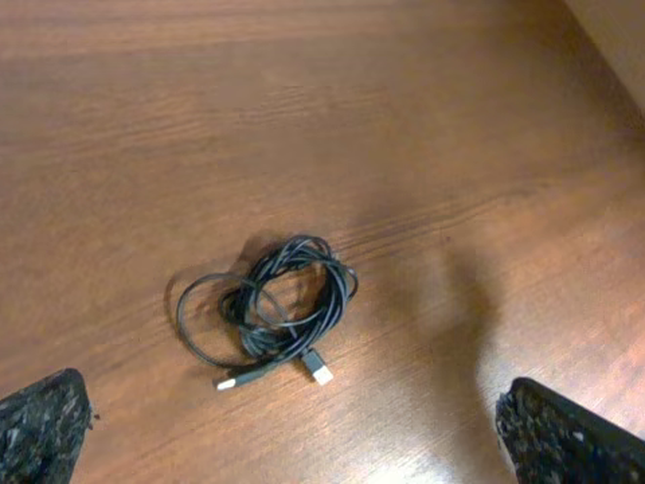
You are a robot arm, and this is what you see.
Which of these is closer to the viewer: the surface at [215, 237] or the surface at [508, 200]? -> the surface at [215, 237]
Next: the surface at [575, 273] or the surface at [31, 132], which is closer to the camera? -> the surface at [31, 132]
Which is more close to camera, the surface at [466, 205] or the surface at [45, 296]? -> the surface at [45, 296]
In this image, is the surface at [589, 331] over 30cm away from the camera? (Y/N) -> Y
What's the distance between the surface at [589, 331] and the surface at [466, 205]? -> 20.7cm
